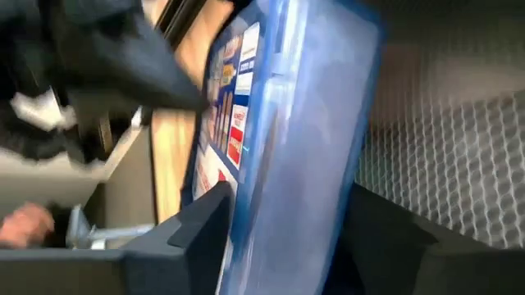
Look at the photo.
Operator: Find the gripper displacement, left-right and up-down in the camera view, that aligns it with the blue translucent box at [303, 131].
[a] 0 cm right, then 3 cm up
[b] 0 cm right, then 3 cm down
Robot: [a] 0 cm right, then 3 cm up
